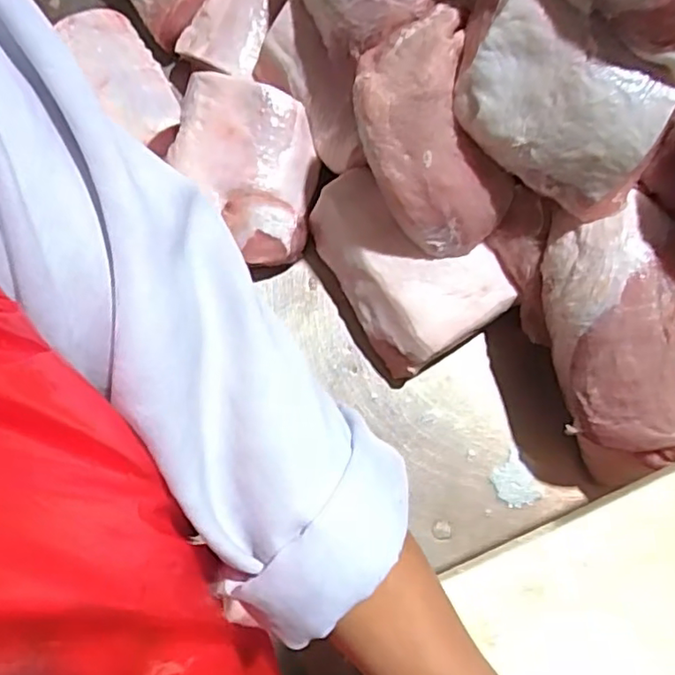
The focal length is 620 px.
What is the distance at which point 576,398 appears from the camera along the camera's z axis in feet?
1.632

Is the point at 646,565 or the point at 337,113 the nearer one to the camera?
the point at 646,565

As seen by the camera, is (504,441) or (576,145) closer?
(576,145)

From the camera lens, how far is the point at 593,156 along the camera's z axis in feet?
1.455

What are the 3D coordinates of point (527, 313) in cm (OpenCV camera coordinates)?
(17.4, -2.2, 56.5)

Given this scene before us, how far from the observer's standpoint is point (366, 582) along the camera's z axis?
27.8cm

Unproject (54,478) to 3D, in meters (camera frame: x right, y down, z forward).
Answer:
(-0.092, 0.046, 0.198)

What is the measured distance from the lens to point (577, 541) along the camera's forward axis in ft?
1.218

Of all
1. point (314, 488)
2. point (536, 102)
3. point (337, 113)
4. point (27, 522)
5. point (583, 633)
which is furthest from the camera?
point (337, 113)

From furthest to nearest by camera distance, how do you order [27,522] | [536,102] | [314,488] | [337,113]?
[337,113] > [536,102] > [314,488] > [27,522]

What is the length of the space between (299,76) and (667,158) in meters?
0.318

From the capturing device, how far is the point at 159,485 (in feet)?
0.833

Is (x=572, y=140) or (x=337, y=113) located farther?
(x=337, y=113)

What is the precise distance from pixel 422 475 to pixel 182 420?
14.30 inches

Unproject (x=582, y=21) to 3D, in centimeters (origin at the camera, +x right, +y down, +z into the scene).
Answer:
(16.9, -21.8, 43.0)

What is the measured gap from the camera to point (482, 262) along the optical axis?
537mm

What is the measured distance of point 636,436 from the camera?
0.476 meters

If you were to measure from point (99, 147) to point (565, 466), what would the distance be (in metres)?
0.496

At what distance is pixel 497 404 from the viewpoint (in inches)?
22.79

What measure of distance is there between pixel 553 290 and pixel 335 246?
196 mm

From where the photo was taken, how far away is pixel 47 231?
0.196m

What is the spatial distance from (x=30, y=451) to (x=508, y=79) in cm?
40.0

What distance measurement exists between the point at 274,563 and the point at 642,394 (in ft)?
1.073
